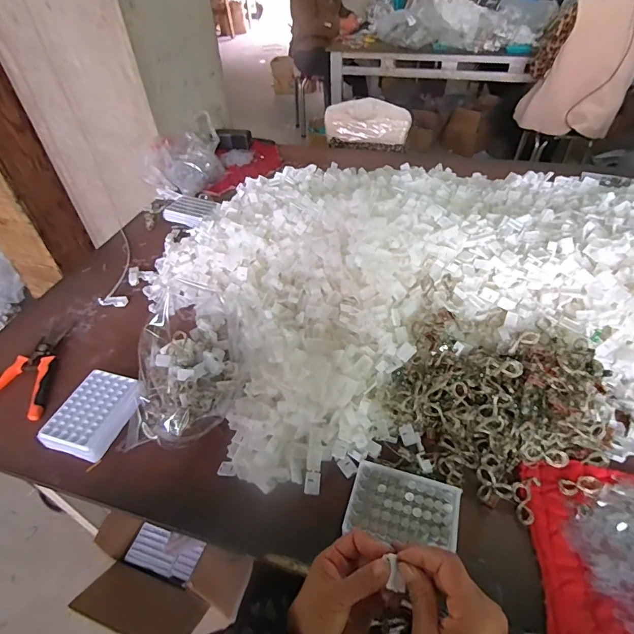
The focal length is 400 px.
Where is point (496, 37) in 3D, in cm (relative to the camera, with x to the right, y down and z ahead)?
(99.8, -155.9, 225.0)

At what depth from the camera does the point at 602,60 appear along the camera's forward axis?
1791mm

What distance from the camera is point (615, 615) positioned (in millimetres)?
425

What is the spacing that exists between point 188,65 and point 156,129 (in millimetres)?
251

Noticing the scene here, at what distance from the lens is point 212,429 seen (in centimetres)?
57.1

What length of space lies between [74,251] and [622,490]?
1644 millimetres

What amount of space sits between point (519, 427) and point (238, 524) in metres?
0.39

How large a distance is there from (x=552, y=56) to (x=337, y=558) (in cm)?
237.7

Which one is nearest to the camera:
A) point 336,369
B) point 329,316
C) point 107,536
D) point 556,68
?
point 336,369

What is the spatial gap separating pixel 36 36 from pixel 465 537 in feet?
4.82

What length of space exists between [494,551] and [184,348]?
0.50 meters

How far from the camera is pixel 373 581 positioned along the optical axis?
35.1 centimetres

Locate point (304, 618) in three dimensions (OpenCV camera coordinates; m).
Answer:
(-0.011, 0.267, 0.358)

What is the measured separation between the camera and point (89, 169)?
4.276ft

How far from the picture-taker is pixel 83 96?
114.3 cm

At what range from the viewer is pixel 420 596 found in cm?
33.3

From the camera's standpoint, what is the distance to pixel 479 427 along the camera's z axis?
0.53 metres

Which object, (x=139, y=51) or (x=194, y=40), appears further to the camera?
(x=194, y=40)

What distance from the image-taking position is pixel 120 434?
607mm

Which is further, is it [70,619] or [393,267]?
[70,619]

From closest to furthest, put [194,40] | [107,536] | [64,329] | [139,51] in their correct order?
[64,329] → [107,536] → [139,51] → [194,40]

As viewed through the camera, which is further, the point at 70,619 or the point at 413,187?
the point at 70,619

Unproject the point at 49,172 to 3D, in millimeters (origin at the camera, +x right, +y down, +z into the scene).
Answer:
(-879, -473, 1325)
